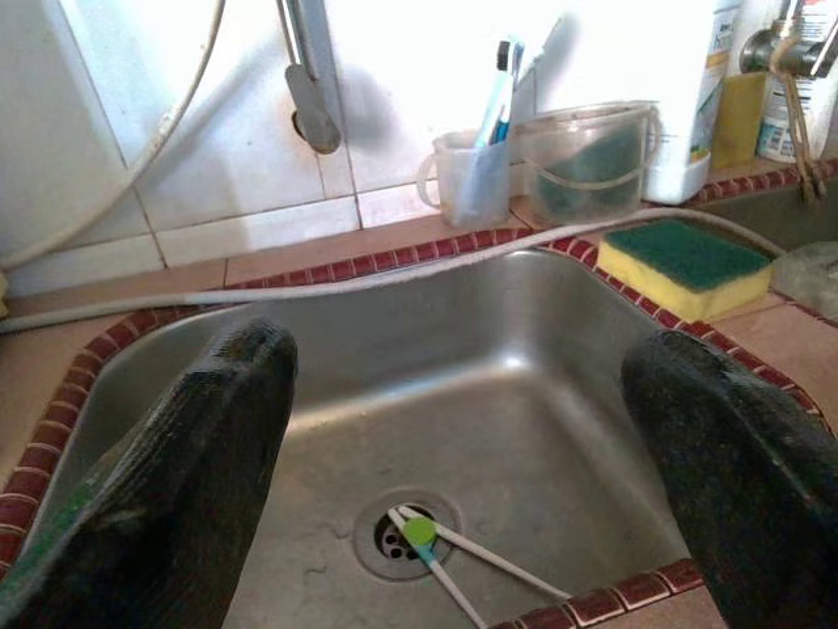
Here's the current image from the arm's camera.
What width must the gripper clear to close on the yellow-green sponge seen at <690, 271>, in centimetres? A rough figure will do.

Close to 11 cm.

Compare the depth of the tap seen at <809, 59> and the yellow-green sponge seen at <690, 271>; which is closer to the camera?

It's the yellow-green sponge.

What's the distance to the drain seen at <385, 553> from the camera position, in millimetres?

Approximately 405 mm.

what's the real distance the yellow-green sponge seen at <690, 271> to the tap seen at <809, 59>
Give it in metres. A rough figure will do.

~0.33 m

